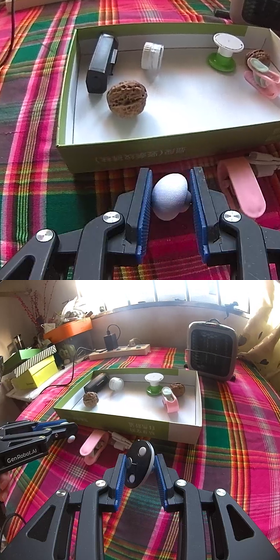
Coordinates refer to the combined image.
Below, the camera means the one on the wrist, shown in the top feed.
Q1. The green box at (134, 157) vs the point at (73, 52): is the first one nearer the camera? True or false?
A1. true

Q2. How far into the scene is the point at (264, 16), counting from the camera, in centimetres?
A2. approximately 25.3 cm

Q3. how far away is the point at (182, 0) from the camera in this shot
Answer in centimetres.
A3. approximately 34.6 cm

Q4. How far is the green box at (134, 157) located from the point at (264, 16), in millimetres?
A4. approximately 288 mm

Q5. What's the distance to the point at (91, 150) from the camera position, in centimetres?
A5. approximately 13.1 cm

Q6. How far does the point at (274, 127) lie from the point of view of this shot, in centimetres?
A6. approximately 14.3 cm

